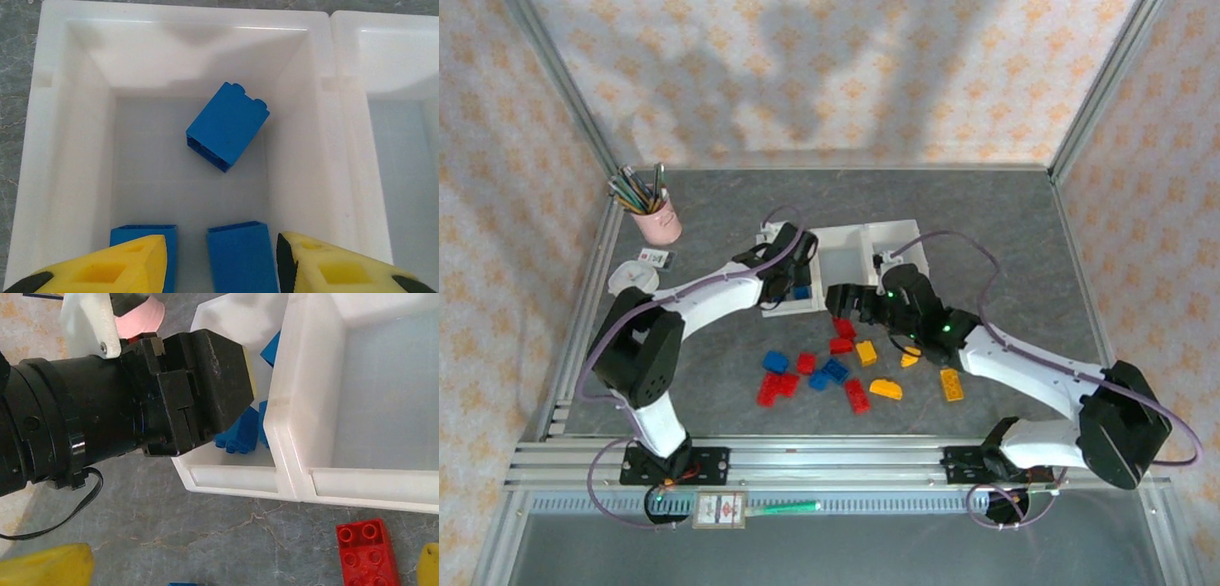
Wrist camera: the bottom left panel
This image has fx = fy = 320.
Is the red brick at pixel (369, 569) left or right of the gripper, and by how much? Right 7.2 cm.
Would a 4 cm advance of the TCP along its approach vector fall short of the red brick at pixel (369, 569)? Yep.
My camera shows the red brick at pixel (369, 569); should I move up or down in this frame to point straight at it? Down.
